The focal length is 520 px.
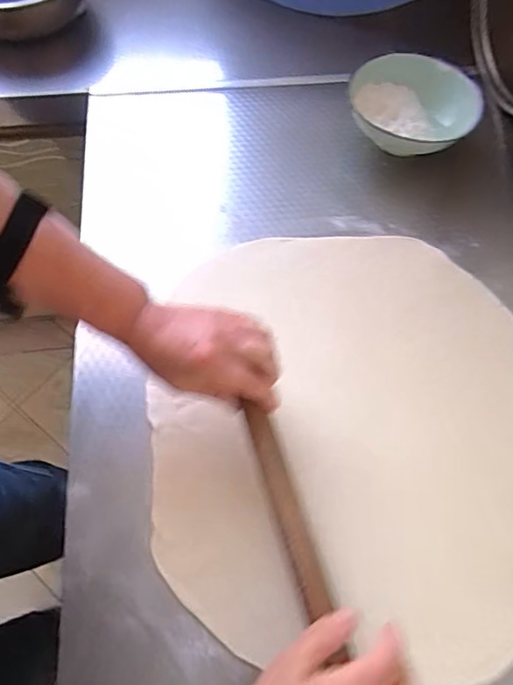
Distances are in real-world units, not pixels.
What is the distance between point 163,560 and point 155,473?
70 mm

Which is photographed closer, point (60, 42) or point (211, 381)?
point (211, 381)

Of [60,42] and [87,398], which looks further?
[60,42]

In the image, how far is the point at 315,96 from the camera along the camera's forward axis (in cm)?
66.8

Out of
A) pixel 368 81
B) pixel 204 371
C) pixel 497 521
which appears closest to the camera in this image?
pixel 204 371

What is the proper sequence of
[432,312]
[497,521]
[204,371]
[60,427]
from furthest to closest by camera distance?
1. [60,427]
2. [432,312]
3. [497,521]
4. [204,371]

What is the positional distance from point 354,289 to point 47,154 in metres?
0.54

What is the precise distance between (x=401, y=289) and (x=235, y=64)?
59.0cm

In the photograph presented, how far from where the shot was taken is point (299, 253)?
0.56 meters

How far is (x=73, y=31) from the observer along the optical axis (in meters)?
0.68

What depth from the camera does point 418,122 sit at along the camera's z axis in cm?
62.3

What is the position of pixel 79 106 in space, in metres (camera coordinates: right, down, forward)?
(-0.243, -0.325, 0.680)

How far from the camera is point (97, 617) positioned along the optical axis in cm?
41.6

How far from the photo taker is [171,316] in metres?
0.42

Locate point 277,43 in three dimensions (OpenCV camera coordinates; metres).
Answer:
(0.034, -0.485, 0.799)

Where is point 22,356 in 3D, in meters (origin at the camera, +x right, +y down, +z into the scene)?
(-0.564, 0.030, 1.238)

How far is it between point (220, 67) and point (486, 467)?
765 mm

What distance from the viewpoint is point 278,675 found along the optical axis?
0.34 m

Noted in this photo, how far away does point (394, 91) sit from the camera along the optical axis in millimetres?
629

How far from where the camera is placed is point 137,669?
406 mm

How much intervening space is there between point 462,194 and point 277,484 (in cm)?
46.3

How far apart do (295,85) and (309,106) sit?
3.6 cm

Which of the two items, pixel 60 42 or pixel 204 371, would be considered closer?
pixel 204 371
